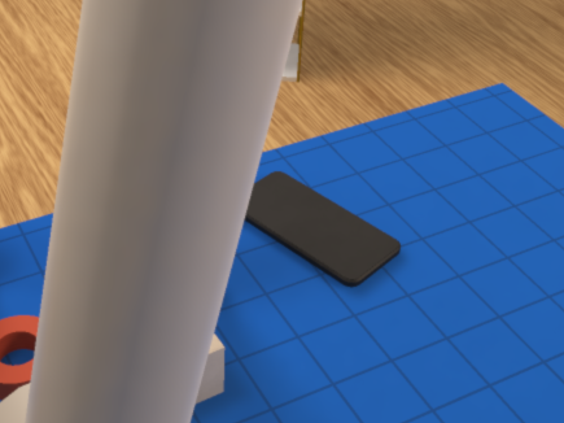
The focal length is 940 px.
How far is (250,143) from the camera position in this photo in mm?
338

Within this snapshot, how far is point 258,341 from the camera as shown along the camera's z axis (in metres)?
0.701

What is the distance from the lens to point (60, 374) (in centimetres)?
38.9

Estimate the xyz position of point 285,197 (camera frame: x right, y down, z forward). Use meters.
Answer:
(0.003, -0.012, 0.820)

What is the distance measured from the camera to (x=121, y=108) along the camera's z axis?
316 millimetres

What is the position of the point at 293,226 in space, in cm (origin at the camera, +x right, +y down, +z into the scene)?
(1.0, 1.2, 79.1)

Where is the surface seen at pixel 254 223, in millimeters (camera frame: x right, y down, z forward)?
(-23, 10, 796)

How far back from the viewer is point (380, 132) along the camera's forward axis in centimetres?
91.7

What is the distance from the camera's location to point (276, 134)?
2.527m

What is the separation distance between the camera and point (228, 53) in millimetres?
306

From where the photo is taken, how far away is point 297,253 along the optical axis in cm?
77.3

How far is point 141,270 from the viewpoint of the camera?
34.9 centimetres
